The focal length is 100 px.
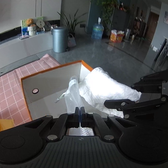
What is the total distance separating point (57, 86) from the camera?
1.016ft

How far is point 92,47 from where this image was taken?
178.4 cm

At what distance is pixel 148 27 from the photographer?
3.621 m

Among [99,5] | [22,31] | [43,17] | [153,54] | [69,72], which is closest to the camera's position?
[69,72]

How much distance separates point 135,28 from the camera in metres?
3.370

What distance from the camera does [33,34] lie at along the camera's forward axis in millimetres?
1193

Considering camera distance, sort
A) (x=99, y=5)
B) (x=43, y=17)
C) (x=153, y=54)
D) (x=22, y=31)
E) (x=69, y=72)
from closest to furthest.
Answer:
1. (x=69, y=72)
2. (x=22, y=31)
3. (x=43, y=17)
4. (x=99, y=5)
5. (x=153, y=54)

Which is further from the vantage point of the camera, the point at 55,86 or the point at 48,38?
the point at 48,38

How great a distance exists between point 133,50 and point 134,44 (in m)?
0.661

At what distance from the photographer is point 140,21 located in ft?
10.591

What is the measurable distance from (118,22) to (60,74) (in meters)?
2.722

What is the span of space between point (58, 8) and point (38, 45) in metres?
0.789

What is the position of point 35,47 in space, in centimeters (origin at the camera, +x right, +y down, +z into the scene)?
(-74.0, -56.3, 127.6)

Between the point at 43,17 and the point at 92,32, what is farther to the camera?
the point at 92,32

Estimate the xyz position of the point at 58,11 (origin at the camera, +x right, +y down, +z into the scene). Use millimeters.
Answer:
(-441, -1316, 1344)

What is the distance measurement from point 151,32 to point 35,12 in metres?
5.212

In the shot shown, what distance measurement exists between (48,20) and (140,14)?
4.226 meters

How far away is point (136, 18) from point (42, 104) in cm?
475.9

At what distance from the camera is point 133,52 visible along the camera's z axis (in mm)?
2002

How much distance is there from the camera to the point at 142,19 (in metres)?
3.259

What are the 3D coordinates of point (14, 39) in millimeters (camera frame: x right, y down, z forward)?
(-1040, -681, 1070)

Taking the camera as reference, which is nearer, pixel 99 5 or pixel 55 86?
pixel 55 86

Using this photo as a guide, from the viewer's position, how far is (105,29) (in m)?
2.228
